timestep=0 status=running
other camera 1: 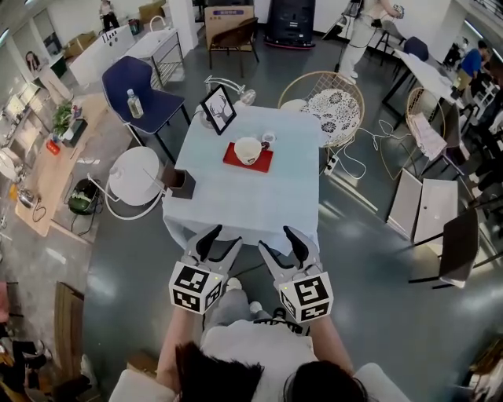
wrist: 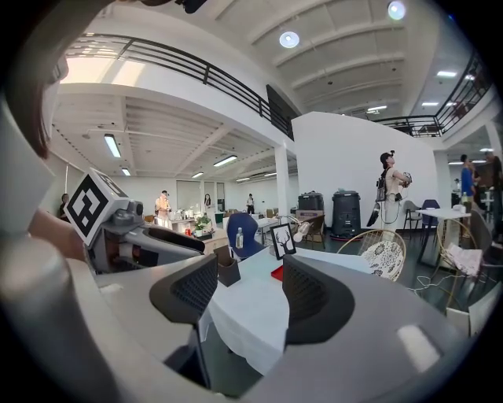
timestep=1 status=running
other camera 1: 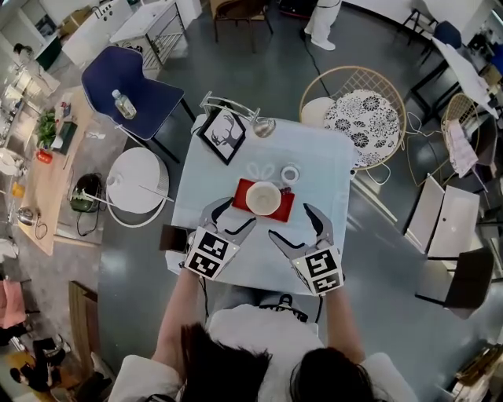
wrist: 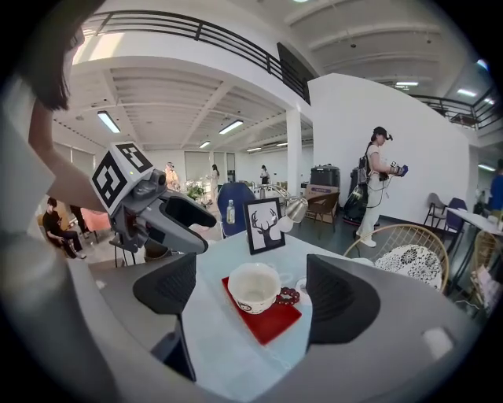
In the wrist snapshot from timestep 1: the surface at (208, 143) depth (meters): 4.7
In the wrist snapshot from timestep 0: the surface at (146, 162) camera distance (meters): 3.3
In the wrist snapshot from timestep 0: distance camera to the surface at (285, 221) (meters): 2.8
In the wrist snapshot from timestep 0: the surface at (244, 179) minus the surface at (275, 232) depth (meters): 5.2
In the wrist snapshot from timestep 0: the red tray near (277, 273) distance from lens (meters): 0.5
